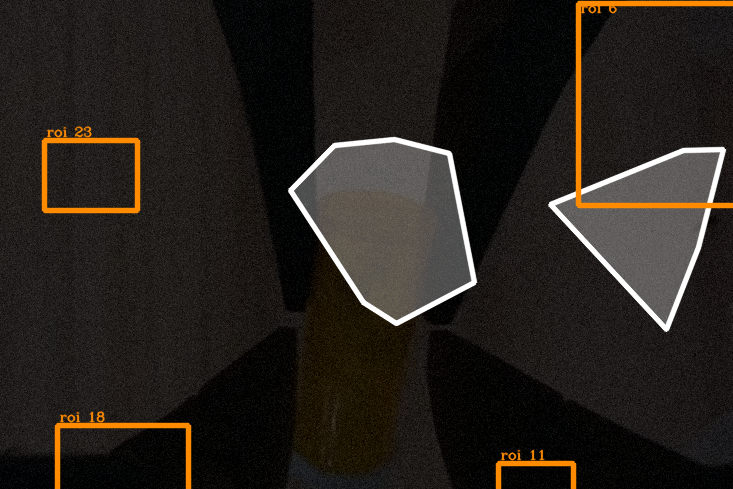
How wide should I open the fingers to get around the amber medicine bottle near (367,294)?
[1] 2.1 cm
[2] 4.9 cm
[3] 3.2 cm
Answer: 1
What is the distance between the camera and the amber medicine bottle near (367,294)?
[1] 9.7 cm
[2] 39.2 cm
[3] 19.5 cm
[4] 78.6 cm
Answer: 1
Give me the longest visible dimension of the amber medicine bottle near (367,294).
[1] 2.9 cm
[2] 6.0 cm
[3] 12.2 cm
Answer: 2
